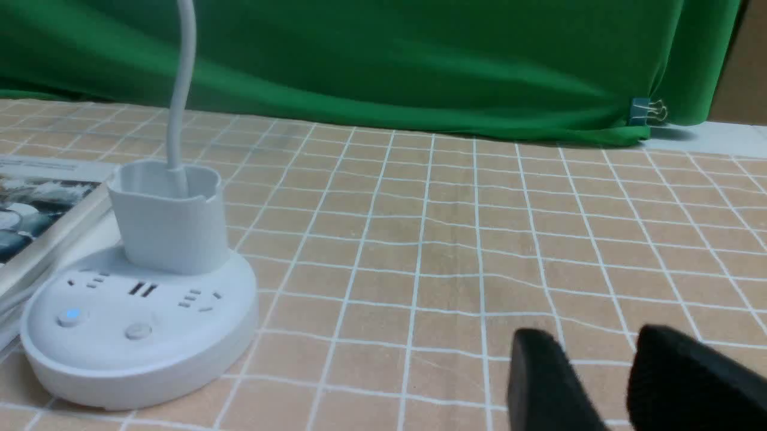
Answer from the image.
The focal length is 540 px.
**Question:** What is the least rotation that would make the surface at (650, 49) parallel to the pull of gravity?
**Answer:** 1°.

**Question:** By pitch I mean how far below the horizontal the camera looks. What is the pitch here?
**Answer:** 31°.

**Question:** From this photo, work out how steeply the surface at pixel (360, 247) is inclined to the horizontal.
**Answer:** 0°.

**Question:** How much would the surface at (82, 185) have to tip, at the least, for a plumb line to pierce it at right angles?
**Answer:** 2°.

